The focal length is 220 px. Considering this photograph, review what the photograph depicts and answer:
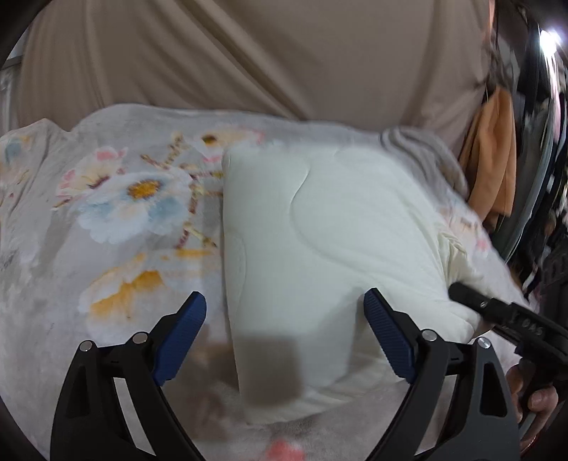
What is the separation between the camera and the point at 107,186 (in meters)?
0.32

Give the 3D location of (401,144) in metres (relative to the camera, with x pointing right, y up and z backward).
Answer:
(0.362, 0.267, -0.571)

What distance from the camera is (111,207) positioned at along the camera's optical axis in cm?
28.1

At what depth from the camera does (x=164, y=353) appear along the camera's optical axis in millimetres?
61

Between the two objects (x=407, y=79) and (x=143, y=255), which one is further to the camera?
(x=407, y=79)

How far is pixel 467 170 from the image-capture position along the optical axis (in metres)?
0.58

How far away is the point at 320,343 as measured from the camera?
0.10 m

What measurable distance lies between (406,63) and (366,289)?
0.71 meters

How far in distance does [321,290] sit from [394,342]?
0.159 ft

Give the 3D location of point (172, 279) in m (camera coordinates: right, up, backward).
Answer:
(-0.127, -0.056, -0.222)

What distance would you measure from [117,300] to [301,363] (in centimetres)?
21.2

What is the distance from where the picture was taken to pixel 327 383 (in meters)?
0.09

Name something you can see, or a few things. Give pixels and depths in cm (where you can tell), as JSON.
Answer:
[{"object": "pale fleece blanket", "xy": [106, 199], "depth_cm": 29.2}, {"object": "cream-white folded garment", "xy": [320, 227]}]

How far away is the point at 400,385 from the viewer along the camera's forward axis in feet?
0.53

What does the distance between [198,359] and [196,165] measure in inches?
13.94

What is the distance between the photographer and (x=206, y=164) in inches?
15.88

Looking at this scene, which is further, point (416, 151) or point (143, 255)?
point (416, 151)

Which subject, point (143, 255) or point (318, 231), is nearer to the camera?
point (318, 231)
